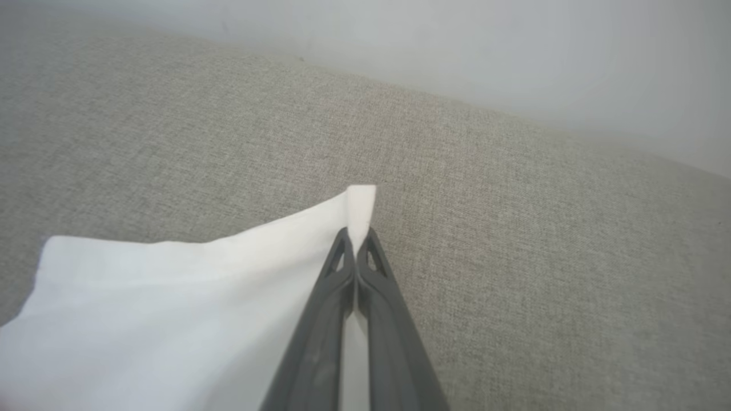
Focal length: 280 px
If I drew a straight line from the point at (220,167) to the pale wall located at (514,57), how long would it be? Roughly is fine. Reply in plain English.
Measured point to point, the point at (220,167) and the pale wall located at (514,57) are 29 cm apart.
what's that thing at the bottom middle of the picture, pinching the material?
a gripper
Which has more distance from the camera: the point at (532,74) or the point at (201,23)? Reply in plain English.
Of the point at (201,23) and the point at (532,74), the one with the larger depth is the point at (201,23).
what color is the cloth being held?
white
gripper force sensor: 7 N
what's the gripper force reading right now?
the gripper force sensor reads 7 N.
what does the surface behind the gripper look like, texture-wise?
it has a fine woven, fabric-like texture with little flecks.
